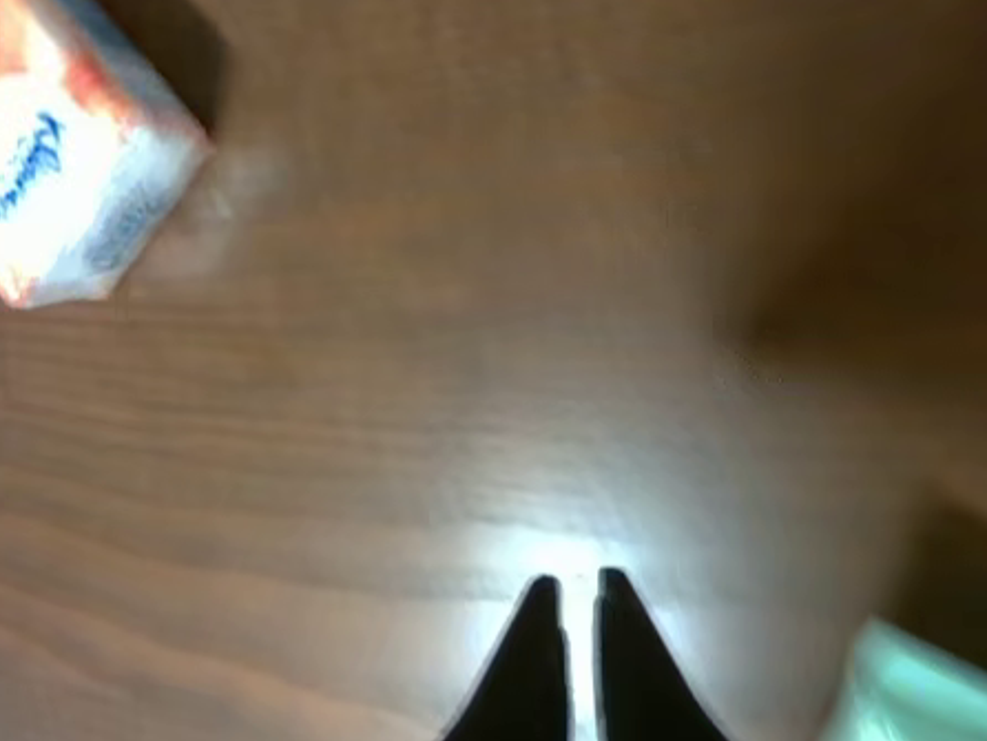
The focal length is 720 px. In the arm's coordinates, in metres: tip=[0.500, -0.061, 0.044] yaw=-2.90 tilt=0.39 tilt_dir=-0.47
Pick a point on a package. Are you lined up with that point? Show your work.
Package: pixel (32, 127)
Going straight down, the gripper lands at: (639, 504)
Gap right in the image ≈ -0.117 m
Gap up in the image ≈ 0.072 m
Image right, in the arm's axes = (cos(yaw), sin(yaw)) = (cos(-2.90), sin(-2.90)) = (-0.971, -0.239)
Image up, in the arm's axes = (-sin(yaw), cos(yaw)) = (0.239, -0.971)
Move = gap right · image right + gap up · image up = -0.117 · (-0.971, -0.239) + 0.072 · (0.239, -0.971) = (0.131, -0.042) m
New position = tip + move = (0.500, -0.061) + (0.131, -0.042) = (0.631, -0.103) m
Distance to move = √(0.131² + (-0.042)²) = 0.138 m
Lined up (within 0.02 m)? 0.138 ≥ 0.02, so no
